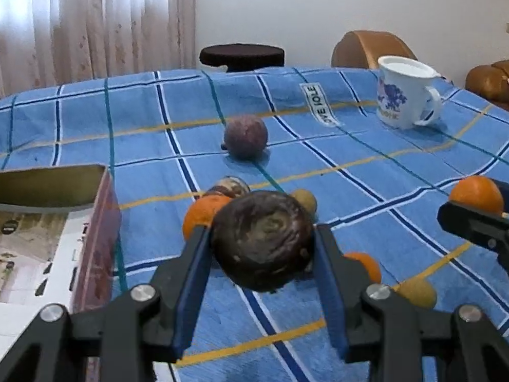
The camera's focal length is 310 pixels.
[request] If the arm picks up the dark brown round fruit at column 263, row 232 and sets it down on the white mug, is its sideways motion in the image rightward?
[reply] Yes
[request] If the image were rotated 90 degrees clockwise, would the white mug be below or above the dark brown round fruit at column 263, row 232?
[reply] Below
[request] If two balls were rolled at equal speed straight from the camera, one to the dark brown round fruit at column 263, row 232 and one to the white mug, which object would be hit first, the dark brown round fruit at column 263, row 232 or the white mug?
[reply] The dark brown round fruit
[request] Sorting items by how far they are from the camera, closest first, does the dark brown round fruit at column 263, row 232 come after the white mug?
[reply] No
